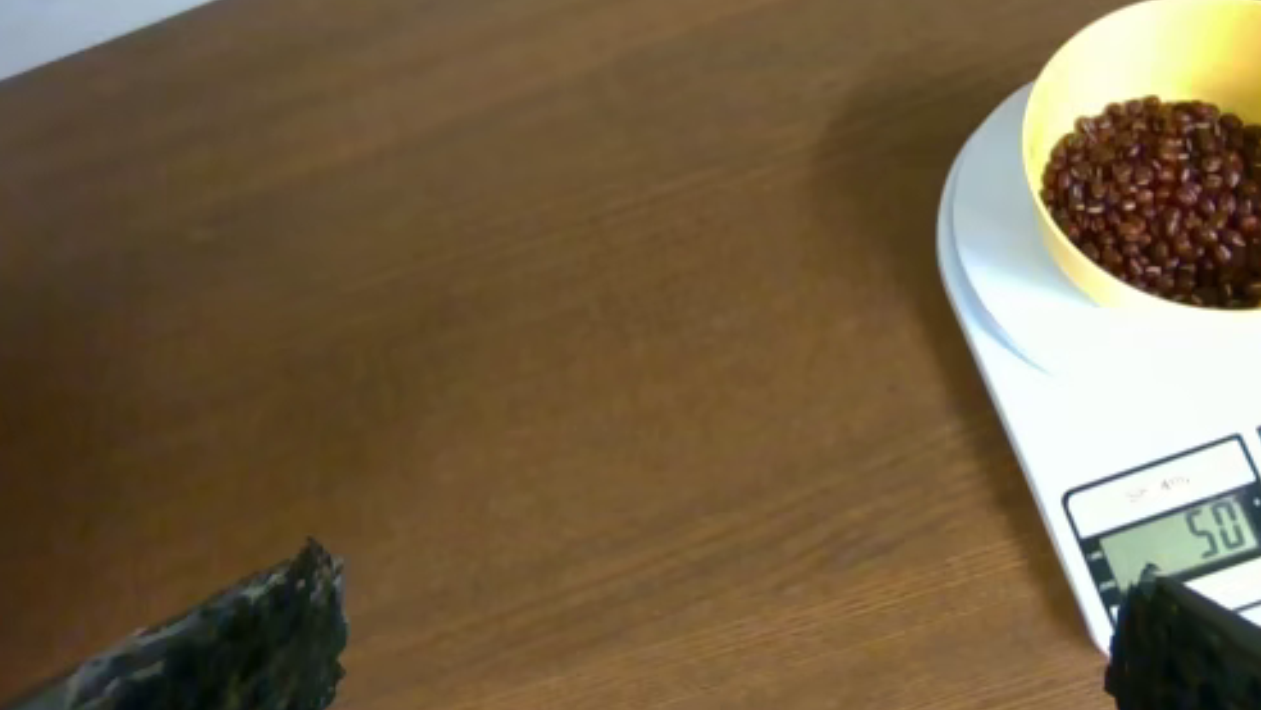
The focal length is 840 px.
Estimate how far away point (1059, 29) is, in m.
0.39
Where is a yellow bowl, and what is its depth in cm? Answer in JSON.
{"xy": [1228, 49], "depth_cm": 29.6}
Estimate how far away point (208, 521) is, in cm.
38.0
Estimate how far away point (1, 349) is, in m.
0.44
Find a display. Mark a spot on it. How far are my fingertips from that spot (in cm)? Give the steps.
Where the fingertips would meet: at (733, 614), depth ≈ 9.5 cm
Display: at (1193, 536), depth ≈ 29.0 cm
Ahead = object depth - fingertip depth = 29.0 - 9.5 = 19.5 cm
Right of the fingertips ≈ 15.9 cm
Down from the fingertips ≈ 4.3 cm
Distance = sqrt(ahead^2 + right^2 + down^2) = sqrt(19.5^2 + 15.9^2 + 4.3^2) = 25.5 cm
